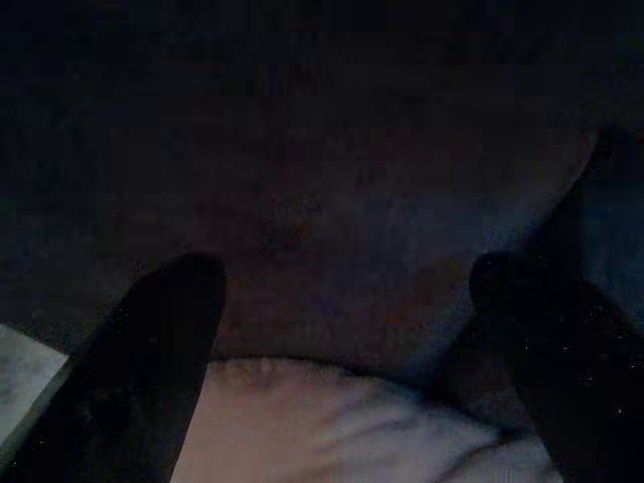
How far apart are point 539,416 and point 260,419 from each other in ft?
0.435

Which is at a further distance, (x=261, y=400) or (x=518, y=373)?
(x=261, y=400)

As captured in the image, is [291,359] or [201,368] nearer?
[201,368]

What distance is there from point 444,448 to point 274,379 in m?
0.087

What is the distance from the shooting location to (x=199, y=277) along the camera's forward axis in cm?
9.0

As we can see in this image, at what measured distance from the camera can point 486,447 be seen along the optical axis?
19.5 centimetres

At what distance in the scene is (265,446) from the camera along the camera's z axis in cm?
17.3

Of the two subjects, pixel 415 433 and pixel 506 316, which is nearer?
pixel 506 316

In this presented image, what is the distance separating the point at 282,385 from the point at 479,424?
0.338 feet

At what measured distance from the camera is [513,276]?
85mm

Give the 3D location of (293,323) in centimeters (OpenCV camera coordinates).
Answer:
(-1.4, 3.5, 17.5)

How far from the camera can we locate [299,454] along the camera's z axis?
174mm

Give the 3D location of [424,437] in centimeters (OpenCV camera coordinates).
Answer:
(4.7, 9.4, 19.4)

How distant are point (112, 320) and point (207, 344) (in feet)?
0.087

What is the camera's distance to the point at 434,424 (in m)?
0.200

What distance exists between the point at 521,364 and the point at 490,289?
0.020 m

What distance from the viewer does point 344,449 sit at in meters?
0.180

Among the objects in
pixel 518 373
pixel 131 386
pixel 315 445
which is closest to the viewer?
pixel 131 386

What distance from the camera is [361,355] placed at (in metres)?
0.181

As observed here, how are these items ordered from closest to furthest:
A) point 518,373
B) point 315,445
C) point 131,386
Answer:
point 131,386, point 518,373, point 315,445

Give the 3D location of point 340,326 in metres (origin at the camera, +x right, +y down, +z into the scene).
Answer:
(0.006, 0.037, 0.175)

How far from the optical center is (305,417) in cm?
18.1

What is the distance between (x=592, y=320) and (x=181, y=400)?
0.237 ft
